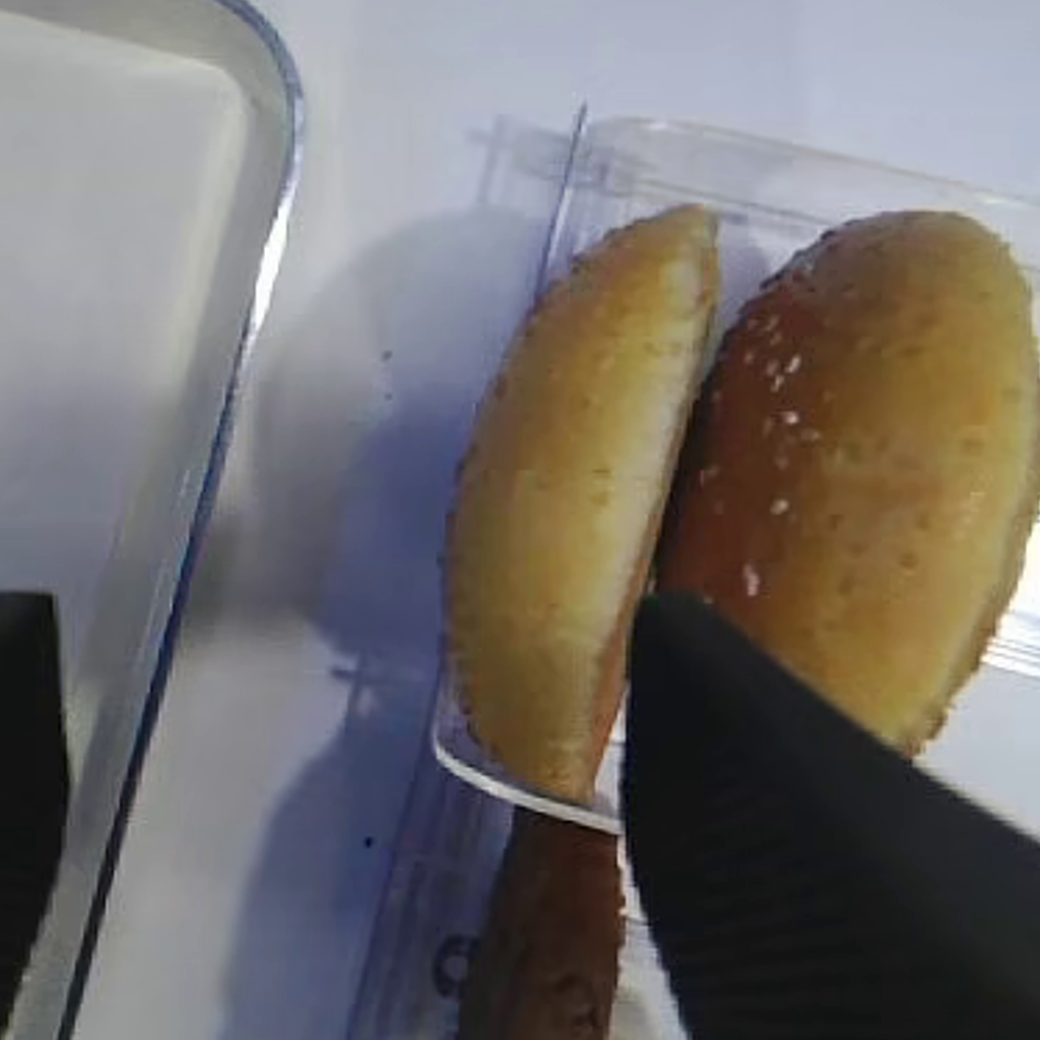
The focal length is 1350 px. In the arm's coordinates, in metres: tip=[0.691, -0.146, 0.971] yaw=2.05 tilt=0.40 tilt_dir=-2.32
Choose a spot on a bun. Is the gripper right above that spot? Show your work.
Bun: pixel (579, 426)
Spot straight below the gripper: (422, 555)
Error right in the image ≈ 0.022 m
Error up in the image ≈ 0.020 m
Image right, in the arm's axes = (cos(yaw), sin(yaw)) = (cos(2.05), sin(2.05)) = (-0.461, 0.887)
Image up, in the arm's axes = (-sin(yaw), cos(yaw)) = (-0.887, -0.461)
Move = error right × image right + error up × image up = 0.022 × (-0.461, 0.887) + 0.020 × (-0.887, -0.461) = (-0.028, 0.010) m
Goal = tip + move = (0.691, -0.146) + (-0.028, 0.010) = (0.663, -0.136) m
Distance to move = √((-0.028)² + 0.010²) = 0.030 m
Lined up (within 0.02 m)? 0.030 ≥ 0.02, so no
